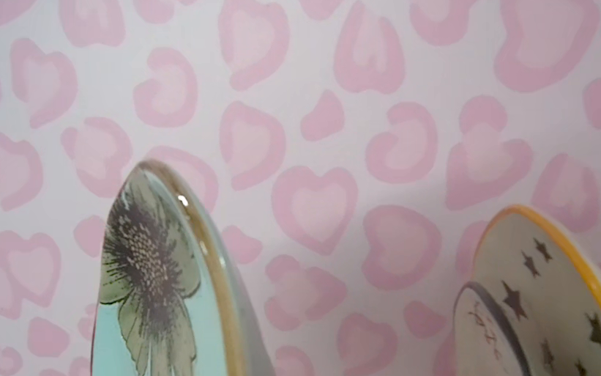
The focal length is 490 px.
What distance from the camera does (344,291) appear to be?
0.43m

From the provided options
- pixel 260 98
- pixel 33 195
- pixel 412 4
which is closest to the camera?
pixel 412 4

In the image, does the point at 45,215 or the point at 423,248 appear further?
the point at 45,215

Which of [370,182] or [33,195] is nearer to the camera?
[370,182]

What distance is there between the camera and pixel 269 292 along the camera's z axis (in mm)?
441

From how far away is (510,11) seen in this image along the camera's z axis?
37.4cm

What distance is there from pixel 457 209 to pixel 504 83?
9.4 cm

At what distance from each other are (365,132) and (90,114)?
23.0cm

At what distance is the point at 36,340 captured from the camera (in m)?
0.47

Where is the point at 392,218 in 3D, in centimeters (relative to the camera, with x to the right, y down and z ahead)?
(7.6, 2.6, 41.5)

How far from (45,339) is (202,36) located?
0.32 metres

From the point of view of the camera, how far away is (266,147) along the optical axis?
1.357 ft

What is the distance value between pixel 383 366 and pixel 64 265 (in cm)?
31.5

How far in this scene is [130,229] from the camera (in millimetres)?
163

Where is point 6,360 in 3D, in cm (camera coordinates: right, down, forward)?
(-30.7, 16.8, 48.2)

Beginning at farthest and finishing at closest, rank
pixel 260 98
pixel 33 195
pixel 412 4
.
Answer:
1. pixel 33 195
2. pixel 260 98
3. pixel 412 4

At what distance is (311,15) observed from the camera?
0.39 m

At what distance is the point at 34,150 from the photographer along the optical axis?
0.43 meters

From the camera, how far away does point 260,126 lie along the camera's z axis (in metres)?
0.41

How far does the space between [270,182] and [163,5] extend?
15.1 centimetres

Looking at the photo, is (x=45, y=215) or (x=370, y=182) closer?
(x=370, y=182)

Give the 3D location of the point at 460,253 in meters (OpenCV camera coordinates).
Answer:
(0.134, 0.054, 0.416)

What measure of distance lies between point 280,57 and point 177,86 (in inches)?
3.41
